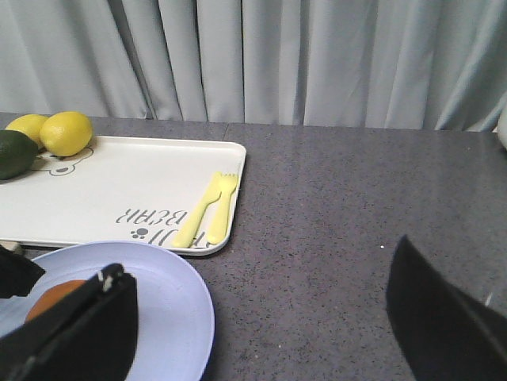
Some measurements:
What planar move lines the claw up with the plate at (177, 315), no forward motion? 2.9in left and 6.7in down, roughly.
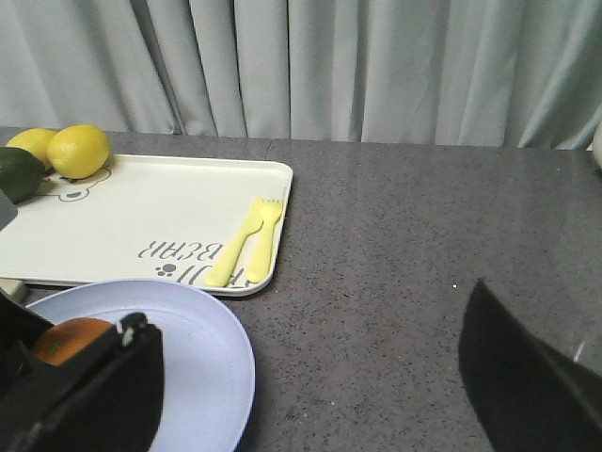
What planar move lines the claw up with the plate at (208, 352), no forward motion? 3.0in left and 6.4in down, roughly.
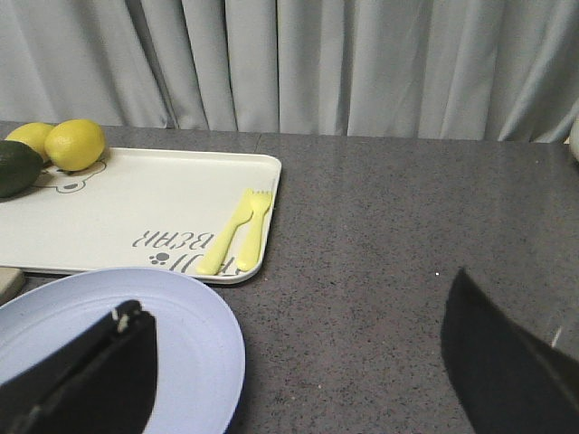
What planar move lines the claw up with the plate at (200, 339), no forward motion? 3.0in left and 6.4in down, roughly.
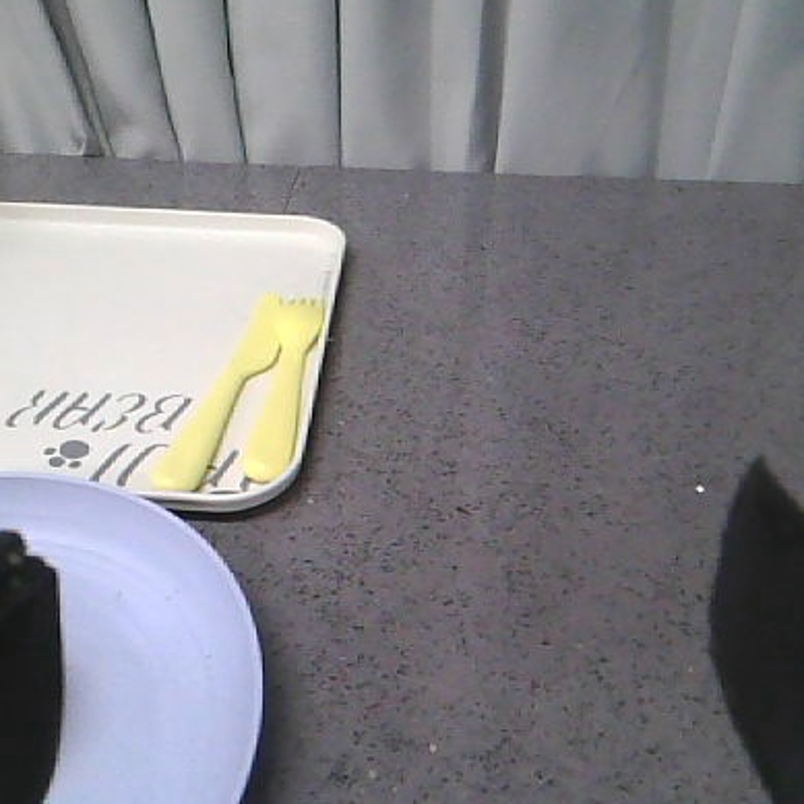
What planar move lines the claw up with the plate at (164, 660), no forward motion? 2.9in left and 6.8in down, roughly.
